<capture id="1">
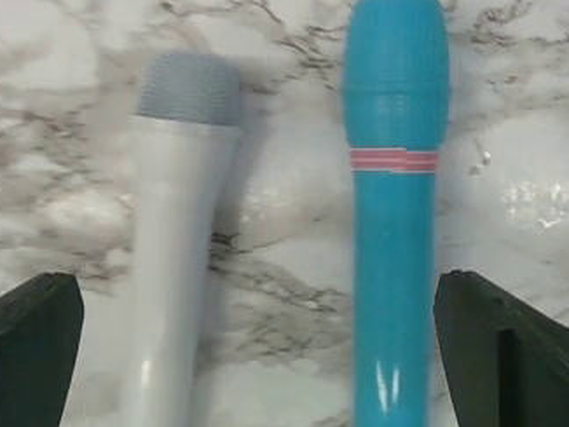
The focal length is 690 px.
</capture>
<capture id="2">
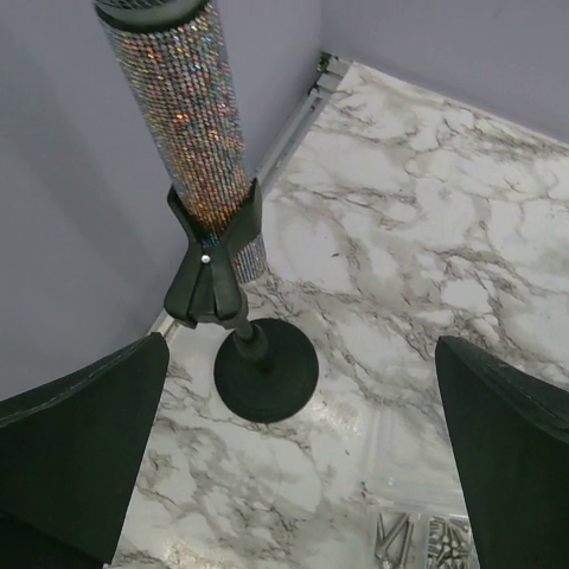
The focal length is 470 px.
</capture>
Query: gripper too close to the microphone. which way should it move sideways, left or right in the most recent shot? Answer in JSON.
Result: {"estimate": "right"}
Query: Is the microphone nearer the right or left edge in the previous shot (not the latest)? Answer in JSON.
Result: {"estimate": "left"}
